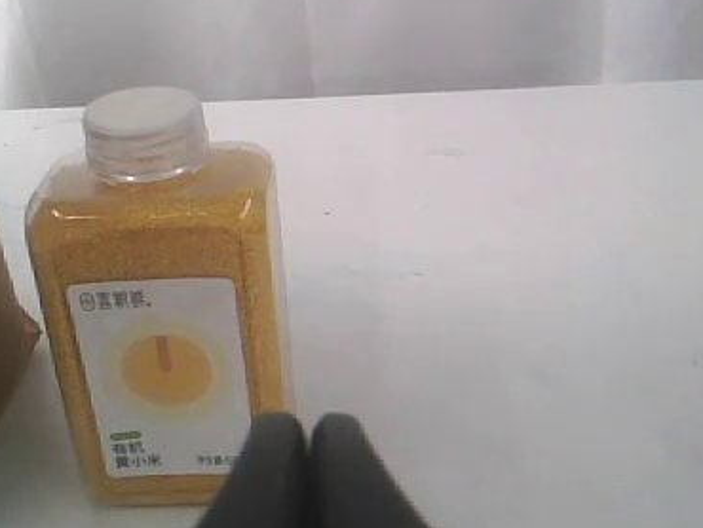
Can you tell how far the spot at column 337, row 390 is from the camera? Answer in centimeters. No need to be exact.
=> 43 centimeters
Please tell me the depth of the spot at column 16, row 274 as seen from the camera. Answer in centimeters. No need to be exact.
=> 52 centimeters
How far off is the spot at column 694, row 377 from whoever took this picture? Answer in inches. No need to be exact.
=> 17 inches
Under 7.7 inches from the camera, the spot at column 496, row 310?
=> no
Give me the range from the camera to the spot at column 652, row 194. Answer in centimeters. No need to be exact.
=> 59 centimeters
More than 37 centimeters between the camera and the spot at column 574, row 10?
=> yes
